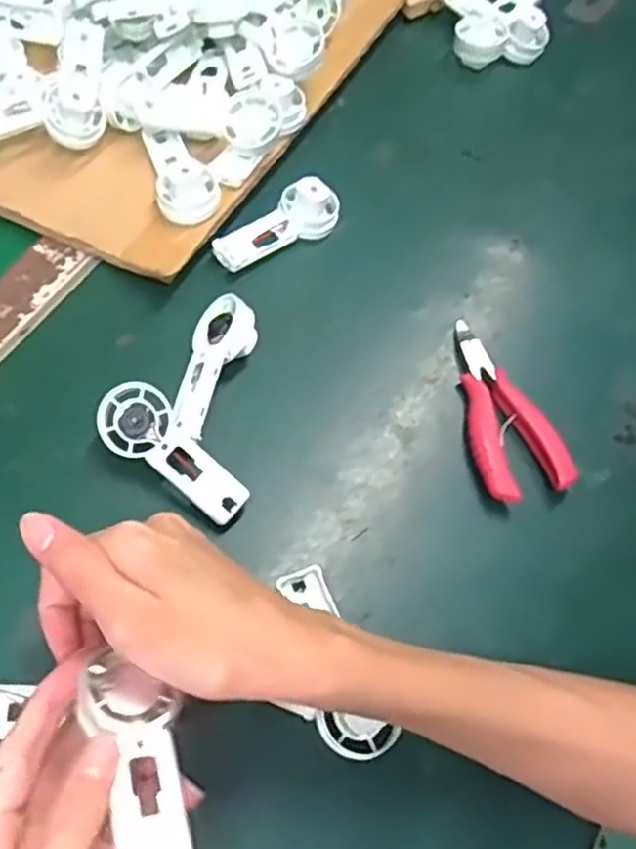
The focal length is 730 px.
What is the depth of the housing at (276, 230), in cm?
48.5
